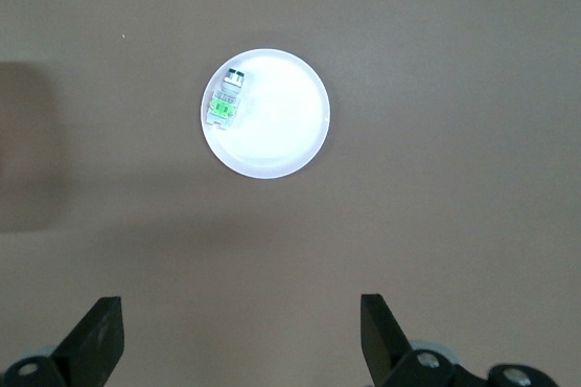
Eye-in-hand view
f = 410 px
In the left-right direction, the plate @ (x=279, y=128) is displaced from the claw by 3.0 cm right.
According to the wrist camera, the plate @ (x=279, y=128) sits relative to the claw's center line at 5.0 cm up.
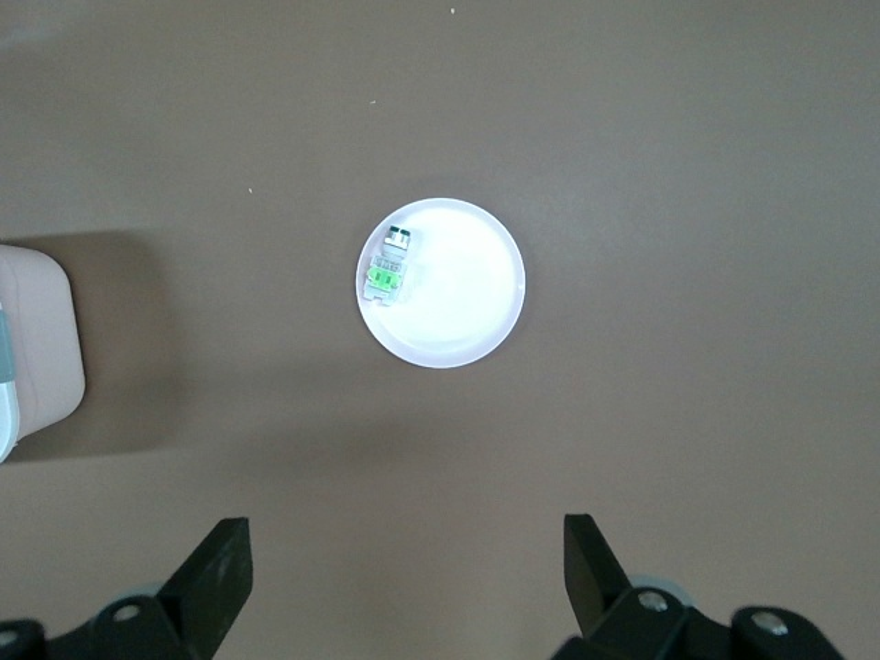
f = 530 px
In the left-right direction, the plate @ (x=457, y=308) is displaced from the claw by 3.0 cm right.
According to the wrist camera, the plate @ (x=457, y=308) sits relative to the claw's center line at 3.6 cm up.
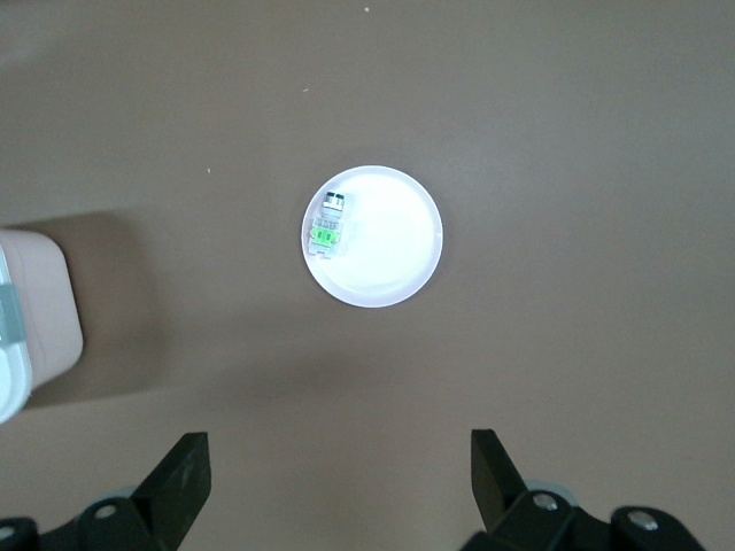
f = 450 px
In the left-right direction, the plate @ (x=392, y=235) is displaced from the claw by 4.4 cm right.
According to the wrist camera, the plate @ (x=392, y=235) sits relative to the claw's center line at 6.5 cm up.
